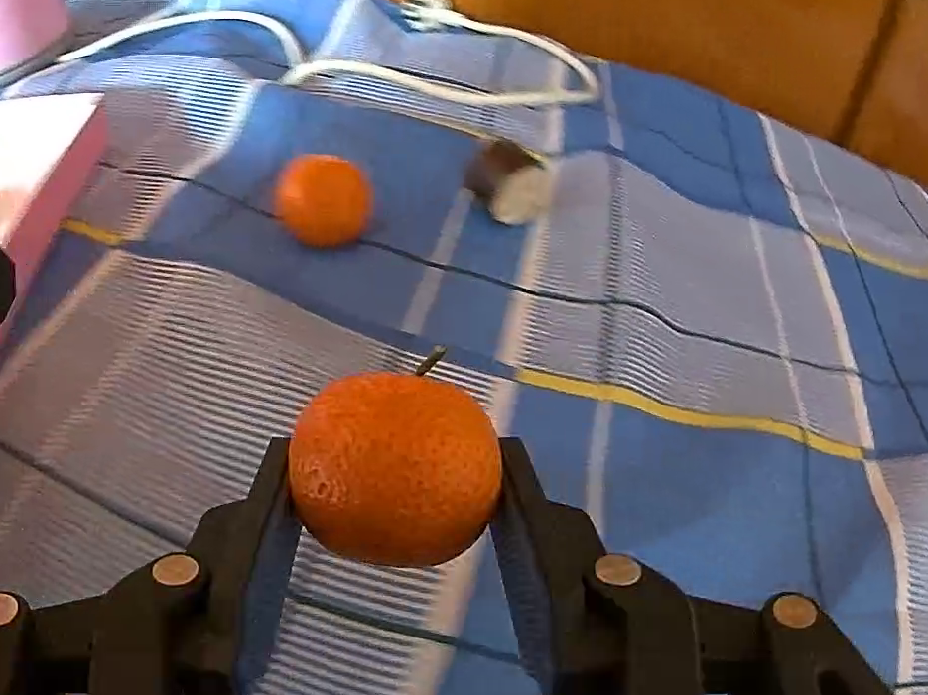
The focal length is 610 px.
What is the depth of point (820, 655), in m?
0.05
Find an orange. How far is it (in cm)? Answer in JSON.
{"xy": [393, 464], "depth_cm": 9.4}
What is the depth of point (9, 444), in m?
0.18
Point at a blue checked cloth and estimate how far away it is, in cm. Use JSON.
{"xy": [784, 370], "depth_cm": 23.2}
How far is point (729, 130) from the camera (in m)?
0.37
